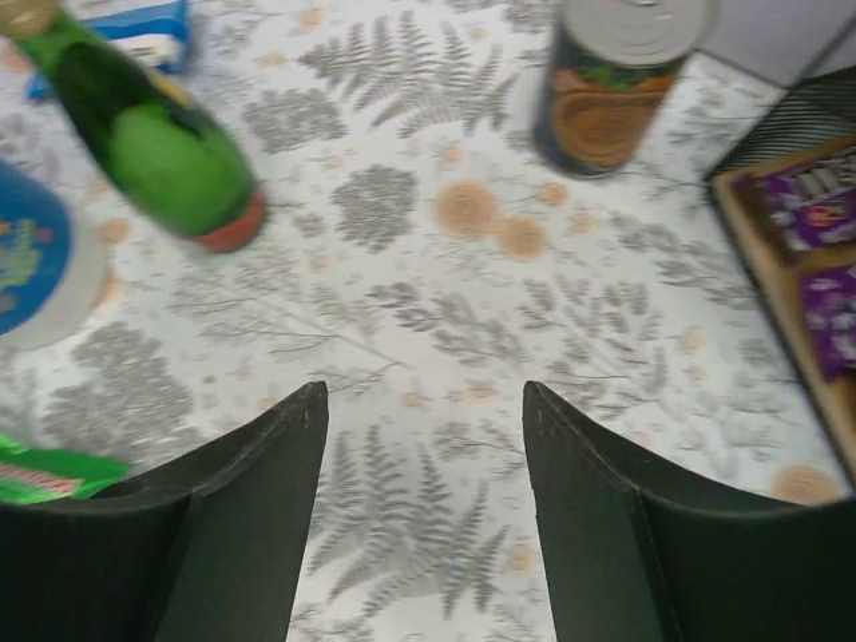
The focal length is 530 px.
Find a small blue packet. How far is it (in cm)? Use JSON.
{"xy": [153, 32], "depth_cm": 36.1}
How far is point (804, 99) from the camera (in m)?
0.284
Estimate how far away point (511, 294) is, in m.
0.330
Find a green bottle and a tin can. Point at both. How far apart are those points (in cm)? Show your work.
Green bottle: at (162, 150), depth ≈ 24.6 cm
Tin can: at (619, 54), depth ≈ 24.0 cm
Gap in the image plane ≈ 21.8 cm
Depth gap = 24.6 - 24.0 = 0.6 cm
Straight-line distance = √(gap in the image plane² + depth gap²) = √(21.8² + 0.6²) = 21.8 cm
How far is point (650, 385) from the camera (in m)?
0.313
